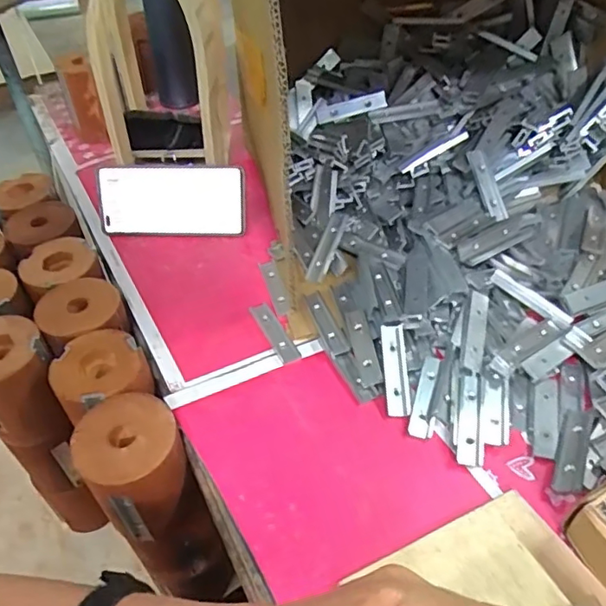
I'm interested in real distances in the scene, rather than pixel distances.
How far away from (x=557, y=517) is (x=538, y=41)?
0.549 metres

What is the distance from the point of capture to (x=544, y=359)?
0.475m

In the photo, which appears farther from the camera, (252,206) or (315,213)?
(252,206)

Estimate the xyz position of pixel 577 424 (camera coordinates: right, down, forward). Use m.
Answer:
(0.210, 0.094, 0.439)

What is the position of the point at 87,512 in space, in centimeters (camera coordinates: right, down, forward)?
(-24.2, 23.6, 60.0)

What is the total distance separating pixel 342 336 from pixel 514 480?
0.182m

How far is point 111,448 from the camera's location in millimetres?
399

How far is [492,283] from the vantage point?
52.1 centimetres

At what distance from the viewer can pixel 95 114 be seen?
75.6cm

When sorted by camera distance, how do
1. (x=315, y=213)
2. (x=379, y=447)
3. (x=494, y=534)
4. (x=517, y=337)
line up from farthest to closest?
(x=315, y=213) → (x=517, y=337) → (x=379, y=447) → (x=494, y=534)

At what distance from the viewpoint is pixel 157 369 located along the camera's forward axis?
19.43 inches

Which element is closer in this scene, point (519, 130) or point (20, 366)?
point (20, 366)

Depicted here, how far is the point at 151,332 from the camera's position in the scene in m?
0.519

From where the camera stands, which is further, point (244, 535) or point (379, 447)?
point (379, 447)

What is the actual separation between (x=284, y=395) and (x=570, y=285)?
0.287m

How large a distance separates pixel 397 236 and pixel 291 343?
161mm

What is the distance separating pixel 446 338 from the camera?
0.511 meters

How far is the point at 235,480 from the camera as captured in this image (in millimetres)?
407

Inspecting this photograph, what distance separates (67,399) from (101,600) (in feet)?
0.632

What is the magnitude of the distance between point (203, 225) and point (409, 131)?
26.3 centimetres

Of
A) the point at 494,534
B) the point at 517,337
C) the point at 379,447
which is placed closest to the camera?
the point at 494,534

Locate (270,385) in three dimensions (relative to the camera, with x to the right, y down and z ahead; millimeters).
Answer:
(-28, 72, 477)

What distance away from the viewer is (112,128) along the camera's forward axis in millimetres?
675
